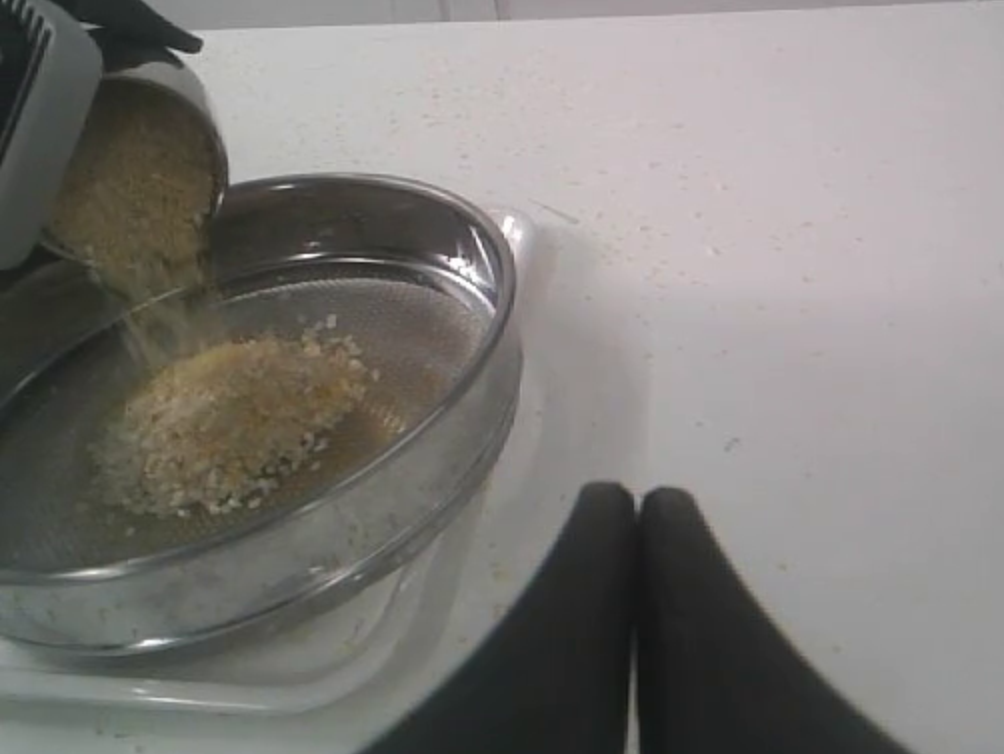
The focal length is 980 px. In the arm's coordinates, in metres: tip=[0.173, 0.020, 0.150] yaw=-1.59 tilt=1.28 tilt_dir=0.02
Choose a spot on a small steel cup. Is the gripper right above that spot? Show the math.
Small steel cup: pixel (141, 155)
Going straight down, the gripper lands: below the picture
Gap right in the picture ~ -0.167 m
Gap up in the picture ~ 0.212 m
Picture right, in the arm's axes = (cos(yaw), sin(yaw)) = (cos(-1.59), sin(-1.59)) = (-0.019, -1.000)
Picture up, in the arm's axes = (-sin(yaw), cos(yaw)) = (1.000, -0.019)
Move = gap right * picture right + gap up * picture up = -0.167 * (-0.019, -1.000) + 0.212 * (1.000, -0.019) = (0.215, 0.163) m
Target = tip + move = (0.173, 0.020) + (0.215, 0.163) = (0.388, 0.183) m
Length of the move = sqrt(0.215**2 + 0.163**2) = 0.270 m
Lined up (within 0.02 m)? 0.270 >= 0.02, so no
